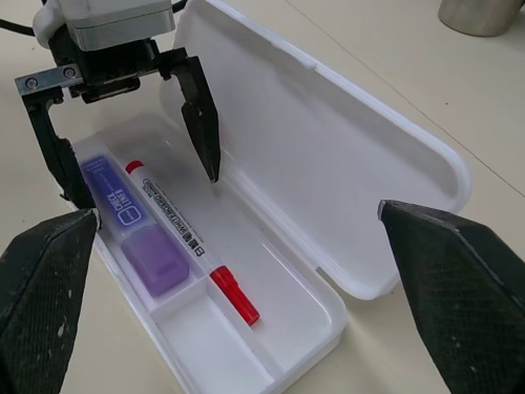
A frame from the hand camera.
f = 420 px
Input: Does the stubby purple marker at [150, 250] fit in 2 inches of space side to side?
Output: yes
